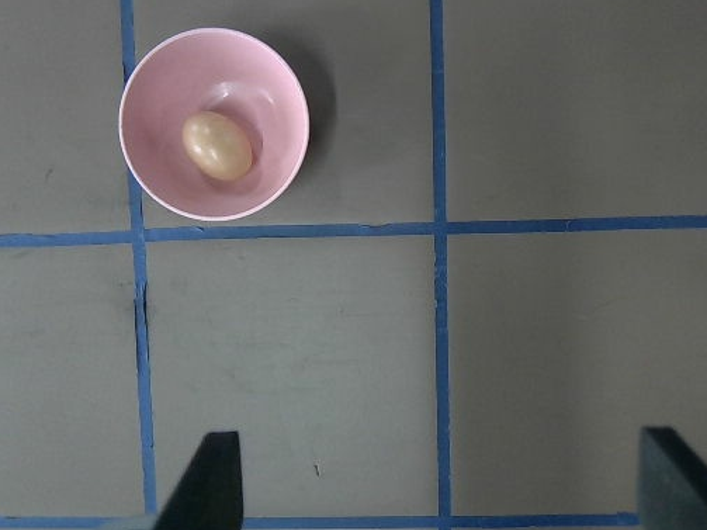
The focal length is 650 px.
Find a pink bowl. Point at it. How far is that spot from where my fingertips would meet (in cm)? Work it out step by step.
Where the fingertips would meet: at (435, 445), depth ~ 16.0 cm
Pink bowl: at (163, 153), depth ~ 49.3 cm
Forward = object depth - fingertip depth = 49.3 - 16.0 = 33.3 cm
Right of the fingertips ~ -18.1 cm
Down from the fingertips ~ -10.0 cm
Distance = sqrt(forward**2 + right**2 + down**2) = sqrt(33.3**2 + (-18.1)**2 + (-10.0)**2) = 39.2 cm
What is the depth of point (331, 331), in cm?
51.8
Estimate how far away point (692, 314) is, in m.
0.506
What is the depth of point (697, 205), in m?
0.501
